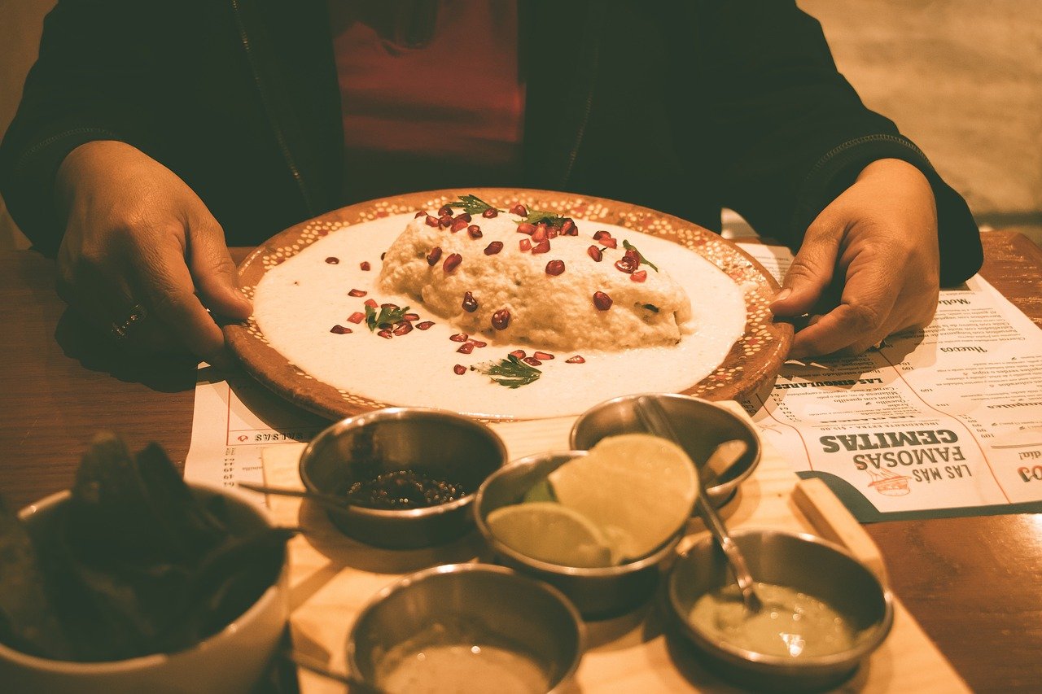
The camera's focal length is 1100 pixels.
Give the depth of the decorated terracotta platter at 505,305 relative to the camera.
0.638 m
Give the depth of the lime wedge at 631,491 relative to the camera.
0.381 m
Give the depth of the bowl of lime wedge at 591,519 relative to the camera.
0.383 m
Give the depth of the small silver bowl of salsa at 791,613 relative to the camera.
0.370 m
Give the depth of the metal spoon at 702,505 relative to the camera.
0.387 m
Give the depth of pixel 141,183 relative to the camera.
0.605 m
